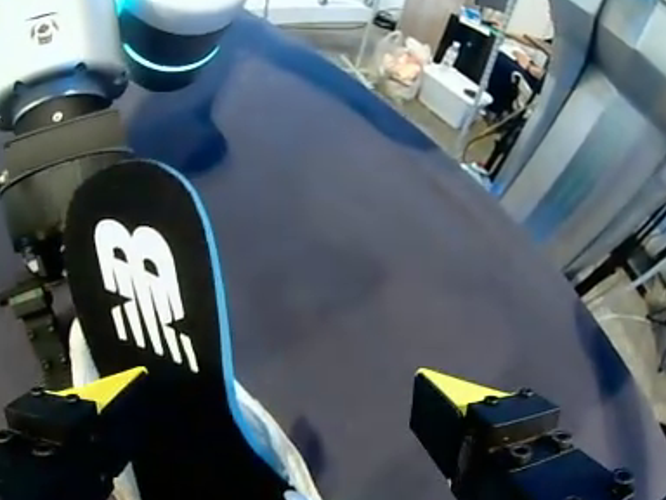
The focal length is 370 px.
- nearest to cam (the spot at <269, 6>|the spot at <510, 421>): spot at <510, 421>
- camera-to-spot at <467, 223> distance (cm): 41.7
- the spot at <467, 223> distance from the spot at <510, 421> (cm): 37.4
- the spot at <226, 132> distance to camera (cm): 40.5
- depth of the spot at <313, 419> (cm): 24.9
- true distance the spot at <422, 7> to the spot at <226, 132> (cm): 278.8
